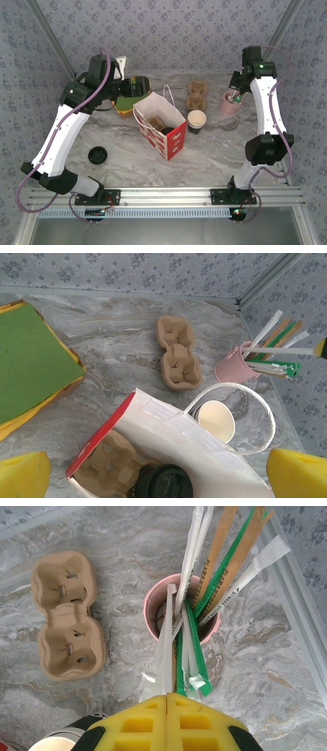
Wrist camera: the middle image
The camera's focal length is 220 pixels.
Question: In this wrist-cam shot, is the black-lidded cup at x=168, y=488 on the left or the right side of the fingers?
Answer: right

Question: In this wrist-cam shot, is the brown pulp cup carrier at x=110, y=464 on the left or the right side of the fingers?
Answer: left

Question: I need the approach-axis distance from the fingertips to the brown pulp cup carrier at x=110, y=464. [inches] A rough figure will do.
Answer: about 10 in

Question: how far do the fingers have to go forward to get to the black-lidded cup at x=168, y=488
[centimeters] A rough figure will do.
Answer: about 17 cm

